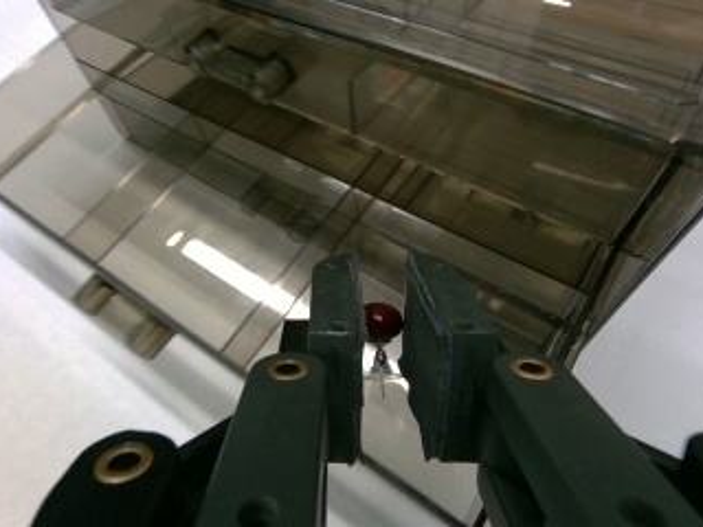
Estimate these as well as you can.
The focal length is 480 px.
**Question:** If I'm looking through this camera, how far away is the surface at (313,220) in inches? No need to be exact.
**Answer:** Around 8 inches

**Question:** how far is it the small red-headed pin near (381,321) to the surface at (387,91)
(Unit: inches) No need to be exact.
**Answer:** Around 2 inches

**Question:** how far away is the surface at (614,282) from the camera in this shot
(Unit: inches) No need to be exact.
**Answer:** Around 4 inches

